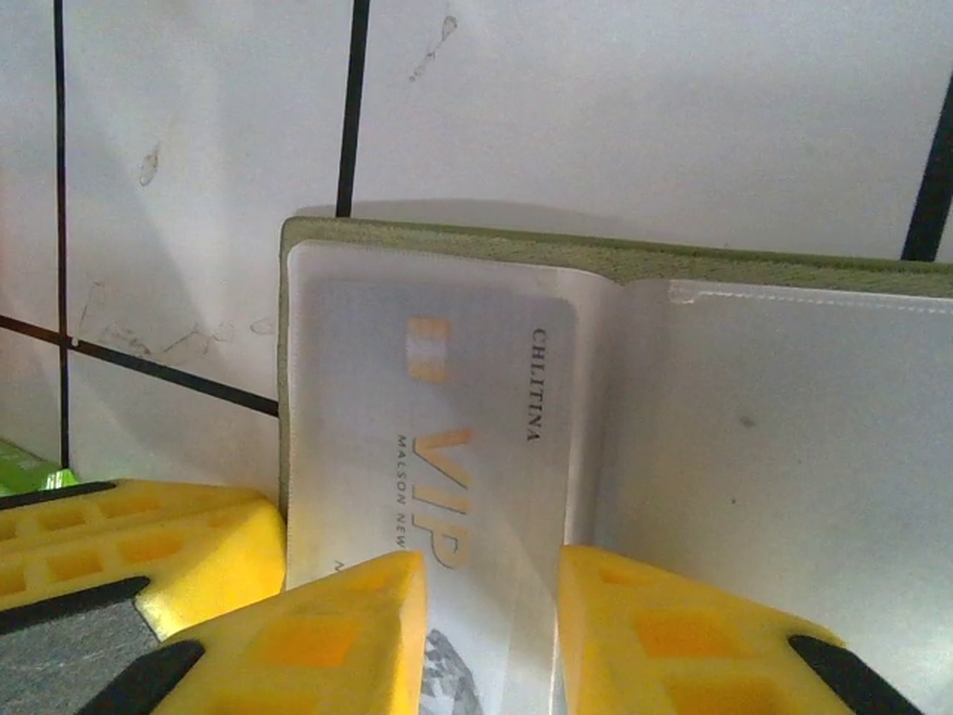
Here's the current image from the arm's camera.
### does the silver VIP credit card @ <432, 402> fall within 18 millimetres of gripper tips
No

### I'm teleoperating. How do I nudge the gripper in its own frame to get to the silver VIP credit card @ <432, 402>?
Left by 10 millimetres, up by 21 millimetres and forward by 20 millimetres

